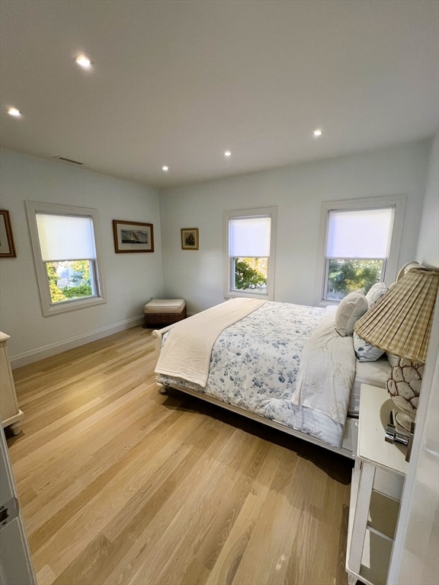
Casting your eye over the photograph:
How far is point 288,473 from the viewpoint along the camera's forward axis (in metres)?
1.63

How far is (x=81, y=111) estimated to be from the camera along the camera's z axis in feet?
6.53

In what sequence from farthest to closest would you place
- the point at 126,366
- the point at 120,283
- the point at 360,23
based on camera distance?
the point at 120,283 → the point at 126,366 → the point at 360,23

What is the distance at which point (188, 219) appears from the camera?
14.6 feet

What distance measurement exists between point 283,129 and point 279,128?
0.04 meters

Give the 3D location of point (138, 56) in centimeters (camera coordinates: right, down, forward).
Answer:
(-49, -142, 143)

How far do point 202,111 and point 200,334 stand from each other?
6.30ft

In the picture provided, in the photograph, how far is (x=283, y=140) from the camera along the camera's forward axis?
101 inches

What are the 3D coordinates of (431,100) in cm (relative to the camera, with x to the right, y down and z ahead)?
(168, -152, 188)

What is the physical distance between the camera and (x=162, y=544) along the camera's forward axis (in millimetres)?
1235

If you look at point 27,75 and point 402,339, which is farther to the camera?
point 27,75

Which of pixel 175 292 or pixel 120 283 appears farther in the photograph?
pixel 175 292

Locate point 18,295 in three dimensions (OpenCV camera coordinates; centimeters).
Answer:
(-254, 3, 301)

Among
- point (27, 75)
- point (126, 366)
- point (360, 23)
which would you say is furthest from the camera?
point (126, 366)

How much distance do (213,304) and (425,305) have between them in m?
3.83

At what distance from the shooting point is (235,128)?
2293 millimetres

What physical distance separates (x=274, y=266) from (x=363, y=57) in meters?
2.55

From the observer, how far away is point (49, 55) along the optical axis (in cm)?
140

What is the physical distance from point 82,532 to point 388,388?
69.0 inches

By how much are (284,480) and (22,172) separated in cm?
416

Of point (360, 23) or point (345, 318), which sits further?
point (345, 318)

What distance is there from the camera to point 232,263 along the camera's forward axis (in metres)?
4.23

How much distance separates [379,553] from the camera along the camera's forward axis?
1.10m
